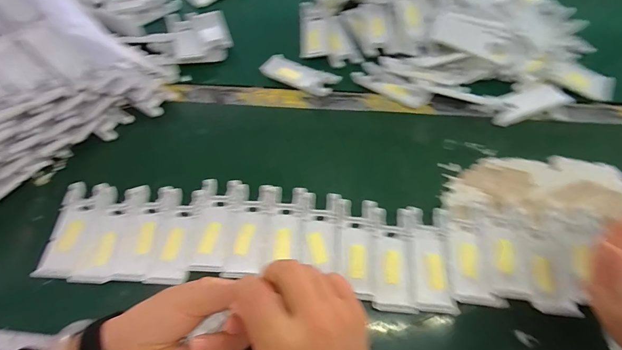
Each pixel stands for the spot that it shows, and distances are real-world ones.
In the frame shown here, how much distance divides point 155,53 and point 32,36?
0.476 ft

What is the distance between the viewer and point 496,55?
0.459 metres

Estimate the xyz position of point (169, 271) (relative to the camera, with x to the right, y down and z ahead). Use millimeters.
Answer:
(-148, 101, 341)

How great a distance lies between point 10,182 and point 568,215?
648 millimetres

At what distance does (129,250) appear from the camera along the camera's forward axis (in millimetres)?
358

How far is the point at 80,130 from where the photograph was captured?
1.363 feet

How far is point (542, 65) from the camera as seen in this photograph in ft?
1.515

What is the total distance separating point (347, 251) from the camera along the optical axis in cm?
35.0

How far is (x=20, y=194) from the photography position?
402 mm

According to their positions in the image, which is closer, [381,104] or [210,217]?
[210,217]

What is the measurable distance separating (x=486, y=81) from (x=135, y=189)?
483mm

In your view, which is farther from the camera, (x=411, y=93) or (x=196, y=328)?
(x=411, y=93)

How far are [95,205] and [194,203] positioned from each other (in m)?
0.118

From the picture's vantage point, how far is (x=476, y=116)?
1.458 feet

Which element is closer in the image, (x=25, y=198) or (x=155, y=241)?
(x=155, y=241)

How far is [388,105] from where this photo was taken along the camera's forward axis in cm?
45.0

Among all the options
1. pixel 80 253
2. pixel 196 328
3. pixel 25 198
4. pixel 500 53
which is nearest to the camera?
pixel 196 328

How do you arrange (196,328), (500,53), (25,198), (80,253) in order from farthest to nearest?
1. (500,53)
2. (25,198)
3. (80,253)
4. (196,328)

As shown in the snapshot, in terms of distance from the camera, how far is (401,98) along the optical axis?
458mm

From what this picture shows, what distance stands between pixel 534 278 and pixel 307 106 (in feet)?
1.090

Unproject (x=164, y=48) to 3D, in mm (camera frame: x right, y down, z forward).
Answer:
(-227, -197, 511)

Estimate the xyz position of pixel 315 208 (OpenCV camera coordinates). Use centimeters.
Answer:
(0.5, 3.8, 37.1)

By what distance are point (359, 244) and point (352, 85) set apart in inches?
9.36
